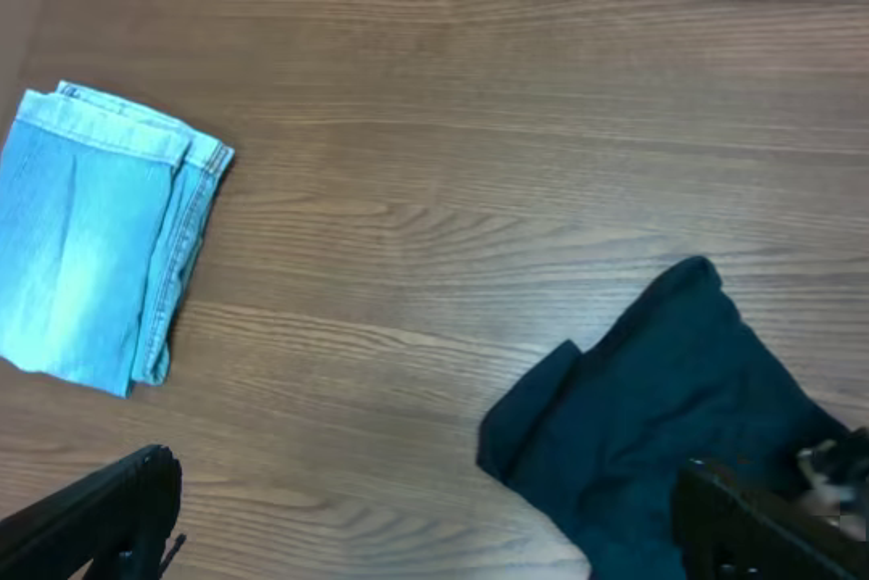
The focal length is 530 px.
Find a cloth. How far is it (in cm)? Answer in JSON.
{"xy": [679, 393], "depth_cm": 43.3}
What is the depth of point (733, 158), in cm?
49.1
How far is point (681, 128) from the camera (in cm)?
50.3
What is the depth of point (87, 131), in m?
0.52
